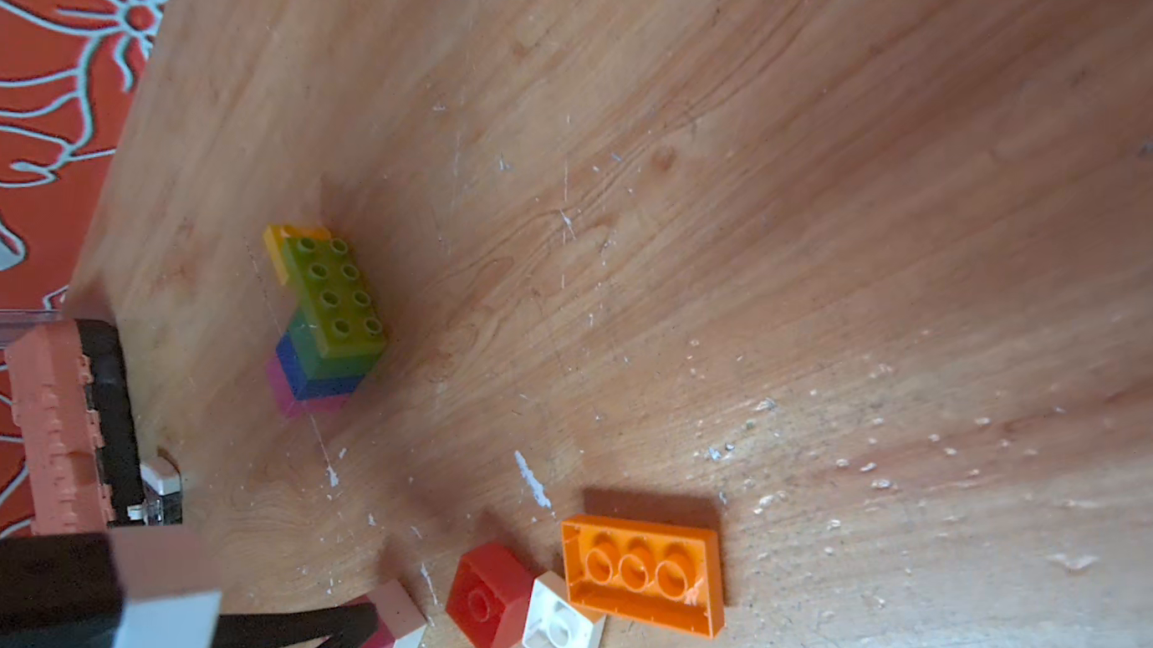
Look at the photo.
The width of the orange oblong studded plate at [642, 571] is 3cm.
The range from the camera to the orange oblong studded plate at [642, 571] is 21cm.
